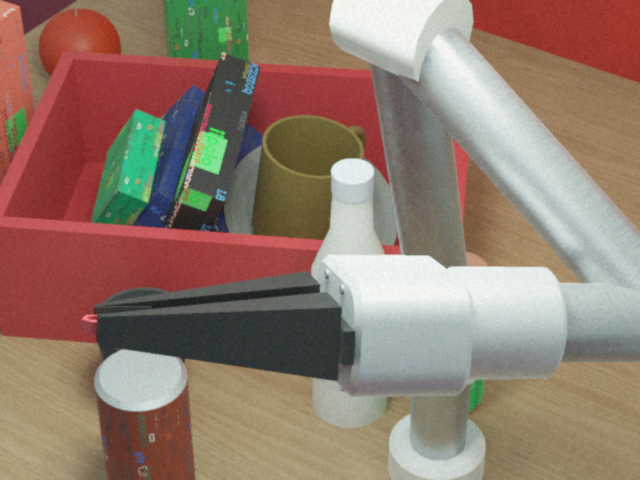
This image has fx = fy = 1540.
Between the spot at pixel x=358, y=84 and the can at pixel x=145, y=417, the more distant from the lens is the spot at pixel x=358, y=84.
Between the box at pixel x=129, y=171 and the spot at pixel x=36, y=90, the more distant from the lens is the spot at pixel x=36, y=90.
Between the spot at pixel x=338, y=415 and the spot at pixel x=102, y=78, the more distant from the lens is the spot at pixel x=102, y=78.
